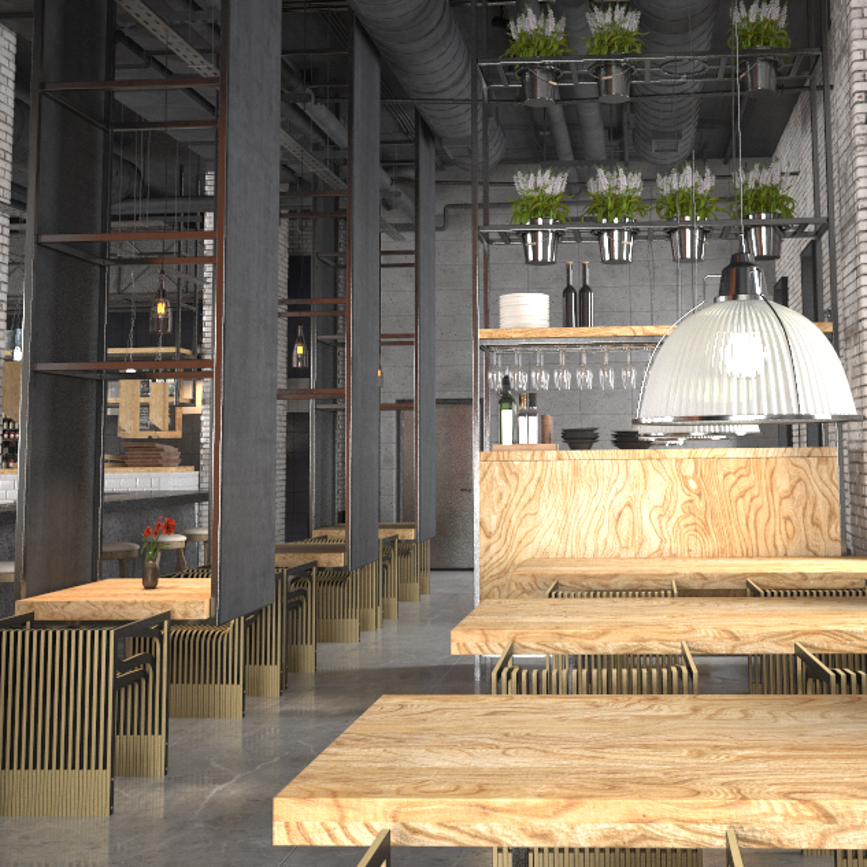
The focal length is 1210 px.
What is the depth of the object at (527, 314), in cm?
813.9
